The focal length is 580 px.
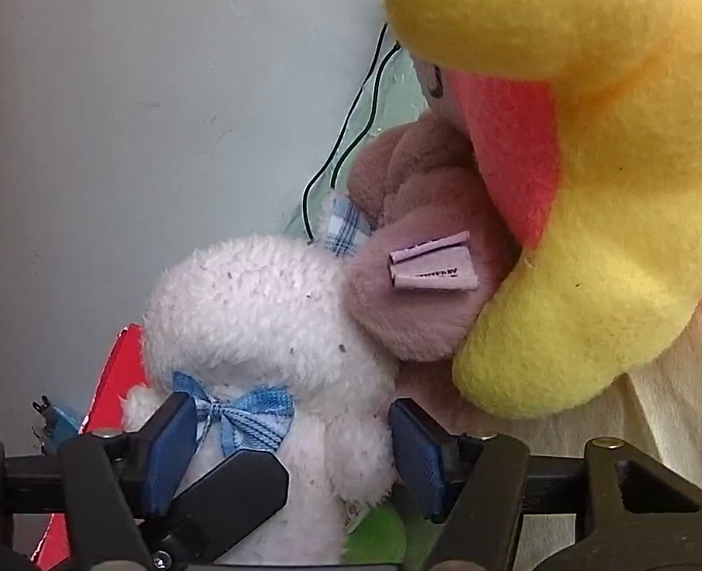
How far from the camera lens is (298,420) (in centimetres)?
15.2

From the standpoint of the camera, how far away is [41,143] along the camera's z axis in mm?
690

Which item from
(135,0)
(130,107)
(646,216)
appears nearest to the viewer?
(646,216)

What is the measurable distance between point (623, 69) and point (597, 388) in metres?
0.070

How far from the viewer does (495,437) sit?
0.318ft

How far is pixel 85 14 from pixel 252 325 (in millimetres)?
611

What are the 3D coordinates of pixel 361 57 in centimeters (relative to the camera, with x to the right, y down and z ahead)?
(1.5, -25.6, 61.8)

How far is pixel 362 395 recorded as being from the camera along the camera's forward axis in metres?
0.155

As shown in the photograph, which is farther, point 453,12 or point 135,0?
point 135,0

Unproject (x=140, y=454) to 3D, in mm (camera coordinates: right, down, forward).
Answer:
(-37, 30, 95)

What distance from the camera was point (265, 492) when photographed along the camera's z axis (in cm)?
13.4

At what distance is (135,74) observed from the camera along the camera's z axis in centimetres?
63.2

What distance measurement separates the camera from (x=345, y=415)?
0.154 m

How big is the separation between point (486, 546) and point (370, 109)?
0.535 metres

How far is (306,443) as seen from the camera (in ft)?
0.490

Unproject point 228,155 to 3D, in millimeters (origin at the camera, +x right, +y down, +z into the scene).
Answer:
(-152, -163, 704)

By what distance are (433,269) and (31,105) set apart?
0.720 metres

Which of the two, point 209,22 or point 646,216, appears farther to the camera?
point 209,22

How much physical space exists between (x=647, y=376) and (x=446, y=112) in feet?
0.306

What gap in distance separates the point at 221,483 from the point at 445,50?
0.102m

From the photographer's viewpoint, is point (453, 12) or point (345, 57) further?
point (345, 57)

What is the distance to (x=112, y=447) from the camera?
0.091 metres

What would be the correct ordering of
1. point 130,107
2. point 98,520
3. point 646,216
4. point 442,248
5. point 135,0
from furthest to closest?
point 130,107, point 135,0, point 442,248, point 646,216, point 98,520
